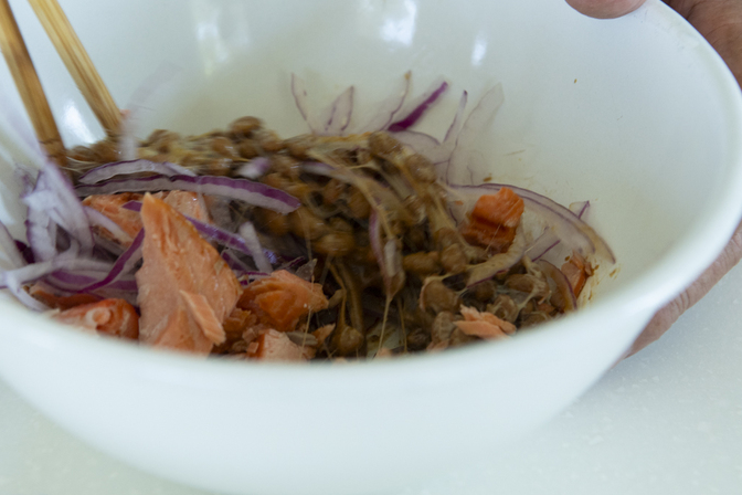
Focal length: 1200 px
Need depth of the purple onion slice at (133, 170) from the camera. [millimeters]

311 millimeters

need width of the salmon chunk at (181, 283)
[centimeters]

2.2 centimeters

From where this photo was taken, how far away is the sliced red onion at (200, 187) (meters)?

0.308 meters

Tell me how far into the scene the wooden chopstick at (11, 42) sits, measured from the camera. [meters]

0.295 meters

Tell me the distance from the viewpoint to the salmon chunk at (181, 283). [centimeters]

27.3 centimeters

